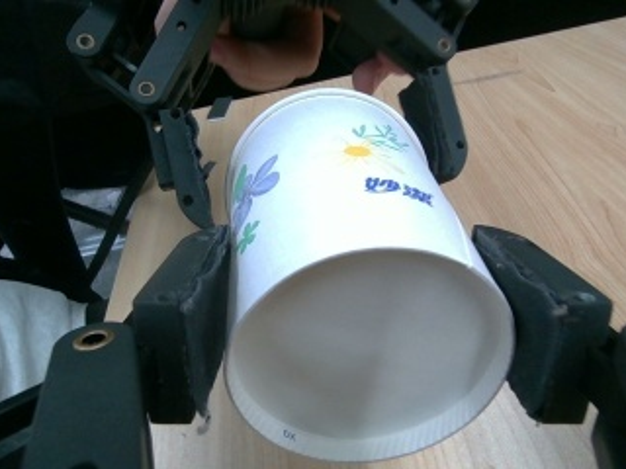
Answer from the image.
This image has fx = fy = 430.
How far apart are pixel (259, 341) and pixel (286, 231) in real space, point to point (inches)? 0.8 in.
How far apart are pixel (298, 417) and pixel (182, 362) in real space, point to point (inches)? 1.1 in.
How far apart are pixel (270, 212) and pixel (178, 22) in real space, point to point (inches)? 3.6 in.
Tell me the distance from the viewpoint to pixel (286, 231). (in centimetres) 7.5 cm.
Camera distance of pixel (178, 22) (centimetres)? 13.8 cm.
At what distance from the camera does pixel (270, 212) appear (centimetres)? 8.2 cm.
